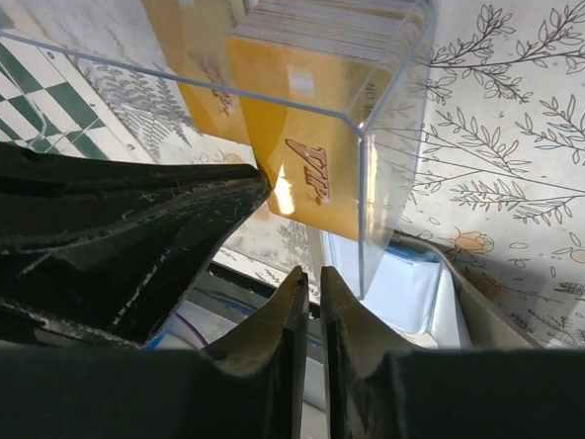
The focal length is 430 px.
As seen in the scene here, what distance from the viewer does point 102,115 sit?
290 millimetres

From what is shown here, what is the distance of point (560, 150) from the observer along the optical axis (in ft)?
0.475

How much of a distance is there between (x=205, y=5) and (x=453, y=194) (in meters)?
0.132

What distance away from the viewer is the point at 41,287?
0.129m

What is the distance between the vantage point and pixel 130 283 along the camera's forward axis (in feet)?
0.506

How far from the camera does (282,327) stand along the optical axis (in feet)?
0.295

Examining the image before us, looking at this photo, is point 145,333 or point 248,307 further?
point 248,307

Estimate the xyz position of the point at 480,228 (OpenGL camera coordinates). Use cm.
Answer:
(8.8, -0.4, -19.5)

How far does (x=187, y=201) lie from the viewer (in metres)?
0.148

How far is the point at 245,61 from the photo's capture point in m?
0.134

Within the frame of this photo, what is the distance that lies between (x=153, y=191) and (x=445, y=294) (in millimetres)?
166

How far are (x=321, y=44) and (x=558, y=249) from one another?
139 millimetres

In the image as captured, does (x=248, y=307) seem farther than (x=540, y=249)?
Yes

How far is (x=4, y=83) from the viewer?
1.070ft

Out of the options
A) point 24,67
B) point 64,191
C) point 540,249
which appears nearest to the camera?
point 64,191

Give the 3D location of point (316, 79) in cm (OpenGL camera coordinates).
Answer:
(0.7, 4.1, -12.4)

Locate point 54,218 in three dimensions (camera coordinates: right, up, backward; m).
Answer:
(-0.064, 0.000, -0.119)

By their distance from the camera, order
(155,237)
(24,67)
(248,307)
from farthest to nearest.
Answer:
(248,307) → (24,67) → (155,237)

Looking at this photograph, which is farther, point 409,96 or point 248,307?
point 248,307

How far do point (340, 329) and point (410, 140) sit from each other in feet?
0.322

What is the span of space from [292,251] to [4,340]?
0.698ft

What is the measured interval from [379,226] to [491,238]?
0.189ft

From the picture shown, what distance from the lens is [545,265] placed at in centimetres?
19.2
